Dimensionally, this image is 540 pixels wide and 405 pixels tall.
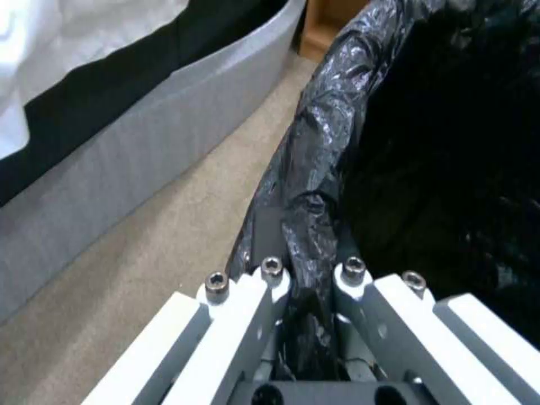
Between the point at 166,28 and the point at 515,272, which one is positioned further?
the point at 166,28

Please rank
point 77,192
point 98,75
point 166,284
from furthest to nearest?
point 166,284 → point 77,192 → point 98,75

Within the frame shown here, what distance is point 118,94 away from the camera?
1.408ft

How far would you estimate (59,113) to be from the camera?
1.126 feet

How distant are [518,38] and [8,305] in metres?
0.628

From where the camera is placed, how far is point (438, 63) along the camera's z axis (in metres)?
0.170

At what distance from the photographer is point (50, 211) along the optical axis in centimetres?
41.3

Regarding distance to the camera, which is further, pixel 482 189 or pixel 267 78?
pixel 267 78

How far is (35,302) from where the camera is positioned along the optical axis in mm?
446

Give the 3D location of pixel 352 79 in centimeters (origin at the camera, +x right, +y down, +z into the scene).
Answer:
(4.0, -4.5, 13.6)

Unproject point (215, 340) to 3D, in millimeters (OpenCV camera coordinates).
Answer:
(-14, 27, 70)

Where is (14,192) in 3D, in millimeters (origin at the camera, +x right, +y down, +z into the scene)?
(-314, -7, 330)

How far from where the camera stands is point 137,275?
1.662ft

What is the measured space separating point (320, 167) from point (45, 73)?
1.048ft

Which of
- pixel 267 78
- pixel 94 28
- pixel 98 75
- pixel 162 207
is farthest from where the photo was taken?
pixel 267 78

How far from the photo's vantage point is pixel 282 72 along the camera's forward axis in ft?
3.368

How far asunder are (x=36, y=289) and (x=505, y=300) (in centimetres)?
61.9

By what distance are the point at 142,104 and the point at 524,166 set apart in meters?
0.511

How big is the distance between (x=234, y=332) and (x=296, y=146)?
0.074 metres

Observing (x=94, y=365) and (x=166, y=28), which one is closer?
(x=94, y=365)

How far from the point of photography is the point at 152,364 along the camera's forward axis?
65 millimetres

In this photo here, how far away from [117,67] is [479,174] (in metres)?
0.452

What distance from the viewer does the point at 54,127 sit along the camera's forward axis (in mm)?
344
